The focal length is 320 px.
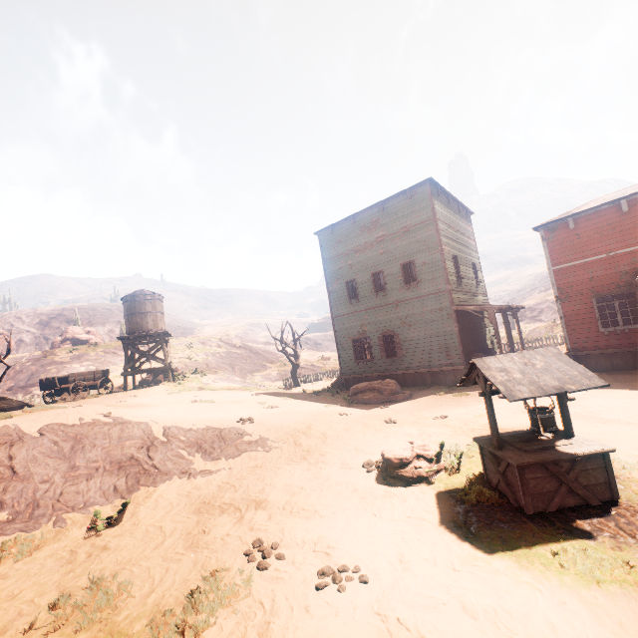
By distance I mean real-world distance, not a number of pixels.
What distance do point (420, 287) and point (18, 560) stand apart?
17.5m

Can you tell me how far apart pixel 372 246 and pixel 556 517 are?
16.8 m

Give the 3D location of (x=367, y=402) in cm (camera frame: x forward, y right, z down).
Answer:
(1546, 234, 403)

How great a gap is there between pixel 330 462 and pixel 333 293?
14483 millimetres

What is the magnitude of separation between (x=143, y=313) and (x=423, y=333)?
17.9m

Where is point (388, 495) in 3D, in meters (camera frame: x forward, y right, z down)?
(6.12, 1.33, 3.39)

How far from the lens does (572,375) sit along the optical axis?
4957 millimetres

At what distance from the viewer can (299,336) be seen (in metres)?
29.2

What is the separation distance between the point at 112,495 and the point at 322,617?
6.57 metres

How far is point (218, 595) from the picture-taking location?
4.19 m

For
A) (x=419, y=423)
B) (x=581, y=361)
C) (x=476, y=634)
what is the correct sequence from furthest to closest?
(x=581, y=361) → (x=419, y=423) → (x=476, y=634)

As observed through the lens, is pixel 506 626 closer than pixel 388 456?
Yes

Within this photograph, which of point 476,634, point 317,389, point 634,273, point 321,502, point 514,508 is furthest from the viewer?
point 317,389

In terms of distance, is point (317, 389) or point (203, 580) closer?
point (203, 580)

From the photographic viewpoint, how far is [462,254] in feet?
65.2

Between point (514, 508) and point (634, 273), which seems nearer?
point (514, 508)

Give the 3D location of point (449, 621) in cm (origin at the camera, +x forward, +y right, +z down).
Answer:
(331, 135, 314)

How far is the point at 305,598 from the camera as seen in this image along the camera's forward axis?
3.92 metres

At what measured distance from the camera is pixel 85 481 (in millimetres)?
7852

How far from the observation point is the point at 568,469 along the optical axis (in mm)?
4879

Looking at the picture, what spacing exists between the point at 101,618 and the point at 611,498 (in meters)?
7.33

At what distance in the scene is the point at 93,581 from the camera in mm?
4812

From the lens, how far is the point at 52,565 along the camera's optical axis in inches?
221
